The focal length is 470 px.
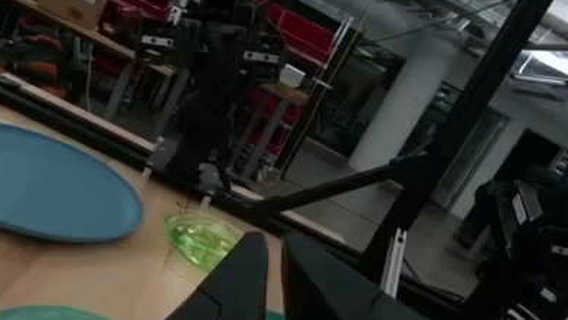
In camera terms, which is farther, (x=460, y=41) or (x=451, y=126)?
(x=460, y=41)

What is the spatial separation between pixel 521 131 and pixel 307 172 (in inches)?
86.27

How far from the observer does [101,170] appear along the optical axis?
25.33 inches

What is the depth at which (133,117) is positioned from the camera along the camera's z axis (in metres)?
3.383

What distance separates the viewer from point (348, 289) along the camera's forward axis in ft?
0.249

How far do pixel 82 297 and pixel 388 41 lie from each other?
16.261ft

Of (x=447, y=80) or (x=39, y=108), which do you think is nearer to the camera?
(x=39, y=108)

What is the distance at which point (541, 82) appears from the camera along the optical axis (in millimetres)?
4885

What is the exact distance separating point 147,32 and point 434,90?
482.0 centimetres

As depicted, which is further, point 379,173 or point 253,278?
point 379,173

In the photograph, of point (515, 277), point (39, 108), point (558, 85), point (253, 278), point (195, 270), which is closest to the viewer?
point (253, 278)

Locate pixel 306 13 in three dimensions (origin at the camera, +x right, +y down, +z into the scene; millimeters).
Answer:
(187, -1324, 4328)

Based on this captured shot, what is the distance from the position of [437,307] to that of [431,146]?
0.304 m

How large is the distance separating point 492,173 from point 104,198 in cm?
496.8

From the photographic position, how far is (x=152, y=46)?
0.577 meters

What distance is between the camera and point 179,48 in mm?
560

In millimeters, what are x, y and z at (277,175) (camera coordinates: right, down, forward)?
(-68, 133, 4033)

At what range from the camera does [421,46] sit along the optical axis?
5026 millimetres

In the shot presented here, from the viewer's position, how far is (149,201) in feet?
2.188

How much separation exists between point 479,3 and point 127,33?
3507 mm

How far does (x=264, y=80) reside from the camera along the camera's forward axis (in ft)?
1.954

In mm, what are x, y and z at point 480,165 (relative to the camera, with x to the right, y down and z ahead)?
(1982, 58, 4965)

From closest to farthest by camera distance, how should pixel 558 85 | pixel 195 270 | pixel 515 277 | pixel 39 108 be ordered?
pixel 195 270 → pixel 39 108 → pixel 515 277 → pixel 558 85
